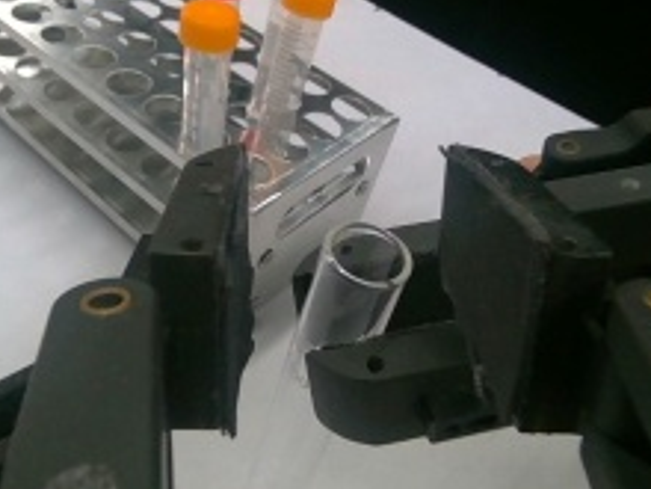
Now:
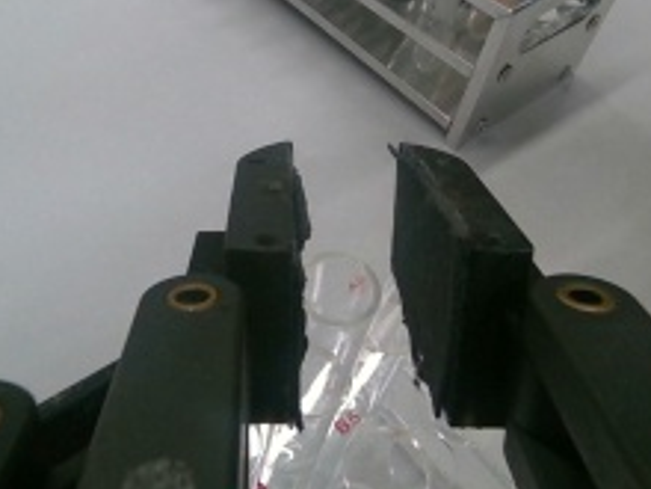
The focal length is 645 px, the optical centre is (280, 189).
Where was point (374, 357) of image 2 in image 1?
out of view
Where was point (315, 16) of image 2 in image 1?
[81, 185]
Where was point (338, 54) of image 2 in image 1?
[109, 225]
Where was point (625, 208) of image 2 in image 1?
hidden
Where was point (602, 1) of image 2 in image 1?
[367, 169]
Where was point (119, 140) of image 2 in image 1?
out of view
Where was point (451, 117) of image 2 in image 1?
hidden
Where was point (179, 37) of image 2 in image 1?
out of view
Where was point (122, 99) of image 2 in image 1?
out of view
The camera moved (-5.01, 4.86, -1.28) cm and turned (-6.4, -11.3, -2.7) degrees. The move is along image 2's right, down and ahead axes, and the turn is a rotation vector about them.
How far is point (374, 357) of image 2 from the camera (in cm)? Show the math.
Match in image 1: out of view, so can't triangulate
Depth: about 22.0 cm
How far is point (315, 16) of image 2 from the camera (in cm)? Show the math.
Match in image 1: (81, 185)
Lens distortion: small
With the camera's turn undone = (81, 185) rotated by (6.4, 11.3, 2.7) degrees = (215, 108)
Parallax in x = 215 - 315 = -100 px
Pixels from centre = 215 - 280 = -65 px
Depth = (focal length * move right - pixels from centre * move ahead) / parallax = (645 * (-5.01) - (-65) * (-1.28)) / (-100) = (-3231.45 - 83.2) / (-100) = -3314.65 / (-100) = 33.1 cm
